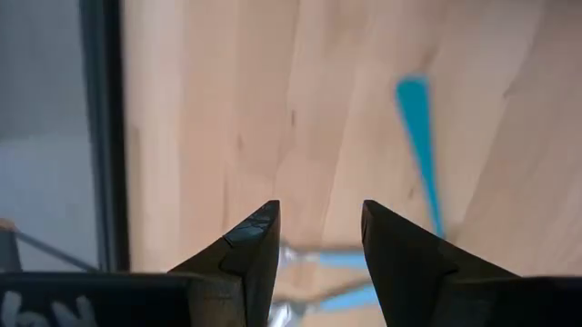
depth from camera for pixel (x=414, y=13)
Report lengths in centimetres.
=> 18.5 centimetres
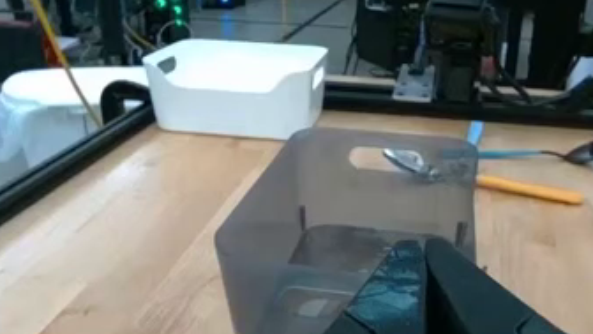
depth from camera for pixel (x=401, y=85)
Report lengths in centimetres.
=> 78.5 centimetres
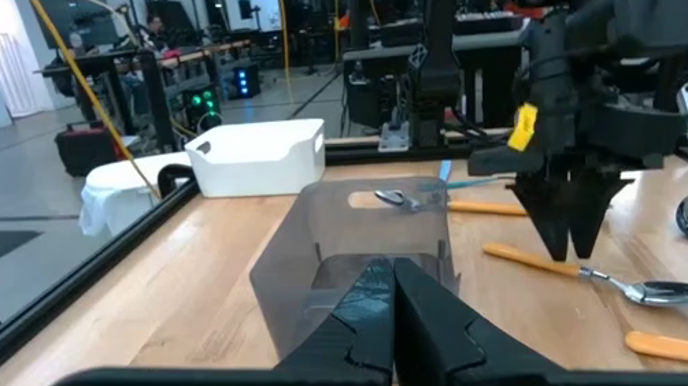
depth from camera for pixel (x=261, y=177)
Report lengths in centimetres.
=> 64.8 centimetres
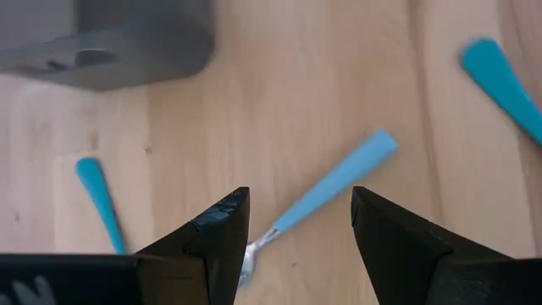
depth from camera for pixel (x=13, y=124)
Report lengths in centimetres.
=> 23.7 centimetres
